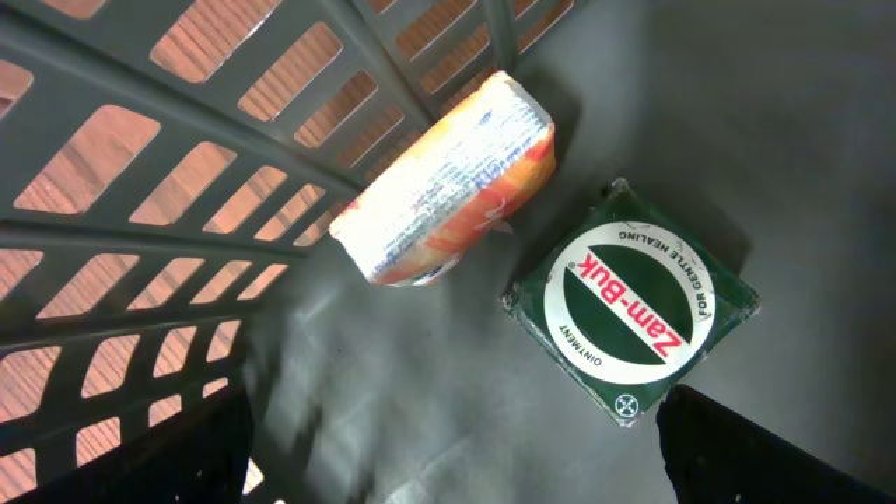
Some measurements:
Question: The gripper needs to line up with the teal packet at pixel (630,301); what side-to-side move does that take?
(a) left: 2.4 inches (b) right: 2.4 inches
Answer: b

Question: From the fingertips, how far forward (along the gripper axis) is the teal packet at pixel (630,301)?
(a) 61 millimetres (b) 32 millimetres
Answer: a

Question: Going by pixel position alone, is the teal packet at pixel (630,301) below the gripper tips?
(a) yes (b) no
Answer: b

